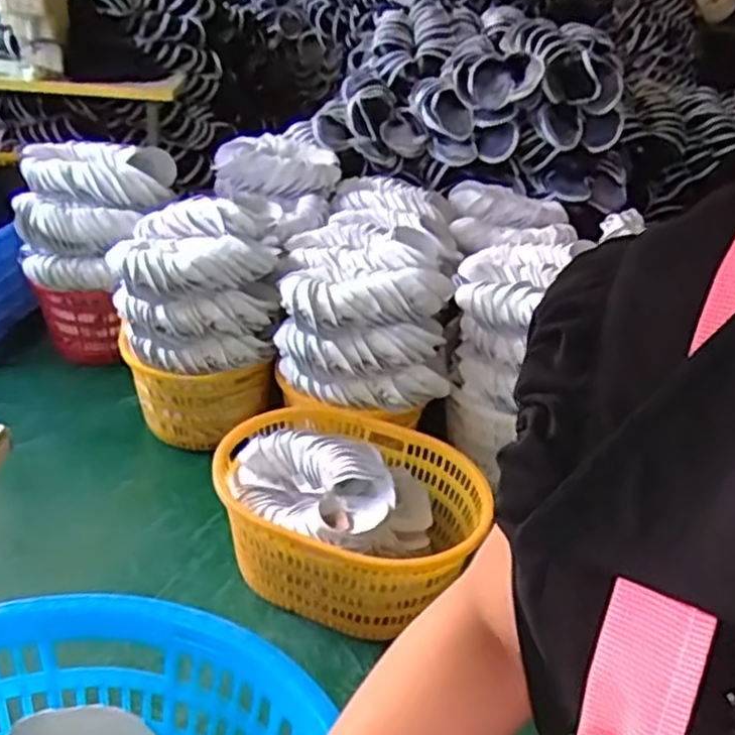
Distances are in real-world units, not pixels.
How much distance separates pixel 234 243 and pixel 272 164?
1.608 feet

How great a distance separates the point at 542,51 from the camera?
227.0 cm

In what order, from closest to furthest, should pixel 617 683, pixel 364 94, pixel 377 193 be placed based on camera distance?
pixel 617 683 < pixel 377 193 < pixel 364 94

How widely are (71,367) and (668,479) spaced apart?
2.262 metres

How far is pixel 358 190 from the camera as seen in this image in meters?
2.176

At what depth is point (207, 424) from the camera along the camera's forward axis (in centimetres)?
189.0

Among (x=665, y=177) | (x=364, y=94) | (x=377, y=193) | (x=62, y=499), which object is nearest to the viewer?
(x=62, y=499)

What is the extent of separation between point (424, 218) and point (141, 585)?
120.7 centimetres

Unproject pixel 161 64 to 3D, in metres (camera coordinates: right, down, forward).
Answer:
(-0.727, -1.073, 2.646)

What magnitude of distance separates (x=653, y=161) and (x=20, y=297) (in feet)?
6.927

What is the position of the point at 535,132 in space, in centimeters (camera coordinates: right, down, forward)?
(52.6, -73.4, 234.0)

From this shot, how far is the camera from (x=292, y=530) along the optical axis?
1451mm

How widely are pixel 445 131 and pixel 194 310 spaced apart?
104.8cm

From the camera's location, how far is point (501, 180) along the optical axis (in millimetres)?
2368

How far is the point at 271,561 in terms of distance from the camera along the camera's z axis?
1496mm

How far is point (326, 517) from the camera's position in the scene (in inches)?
58.70

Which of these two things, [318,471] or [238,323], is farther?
[238,323]

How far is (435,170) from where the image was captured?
7.758 ft

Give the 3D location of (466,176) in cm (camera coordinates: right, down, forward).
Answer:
(31.1, -60.0, 235.7)

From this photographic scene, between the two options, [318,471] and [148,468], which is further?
[148,468]

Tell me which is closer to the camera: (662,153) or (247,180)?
(247,180)

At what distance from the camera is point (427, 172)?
2376 mm

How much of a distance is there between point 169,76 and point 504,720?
104.23 inches
